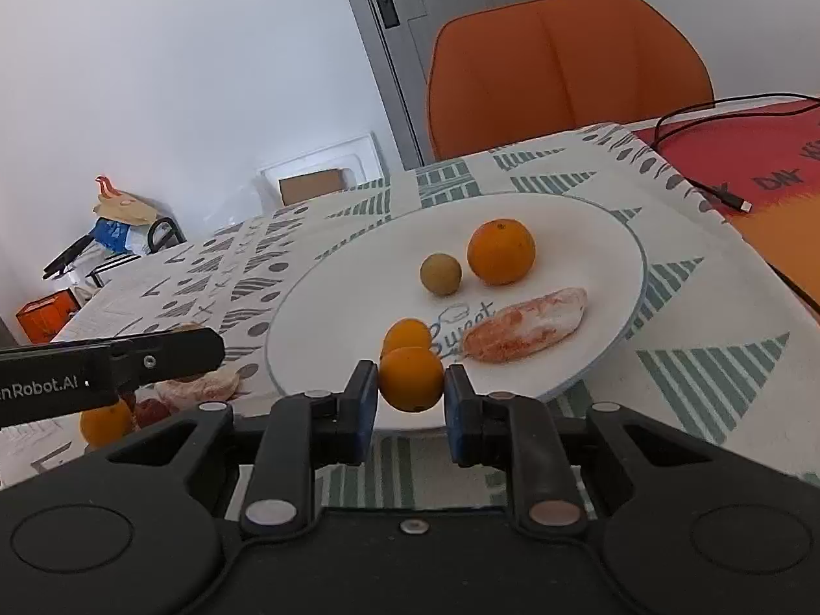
Input: Numbering them 1 and 2 from the left in this photo, which gets number 1, the small brownish fruit seen at (x=439, y=274) or the orange seen at (x=106, y=420)?
Output: the orange
Input: After turning the printed photo 180 degrees, which side of the orange seen at (x=106, y=420) is the small brownish fruit seen at (x=439, y=274) on, left or right?
Output: left
